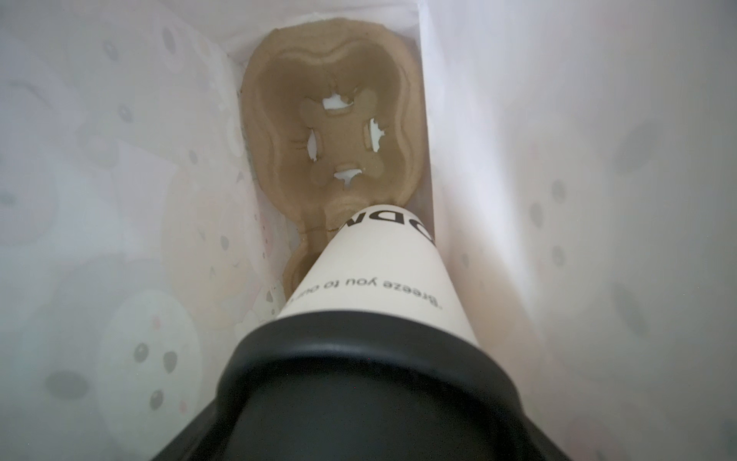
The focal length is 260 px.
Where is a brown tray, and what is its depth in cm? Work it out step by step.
Pixel: (279, 99)
Edges: (254, 170), (425, 125)
Size in pixels = sqrt((425 - 254)^2 + (170 - 125)^2) = 177 px
True size: about 12.1 cm
Depth = focal length * true size / size in pixels = 260 * 12.1 / 177 = 17.8 cm
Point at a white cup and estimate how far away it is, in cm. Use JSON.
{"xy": [370, 279], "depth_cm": 7.9}
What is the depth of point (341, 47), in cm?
15.1
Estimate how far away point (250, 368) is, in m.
0.060
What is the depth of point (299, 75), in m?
0.165
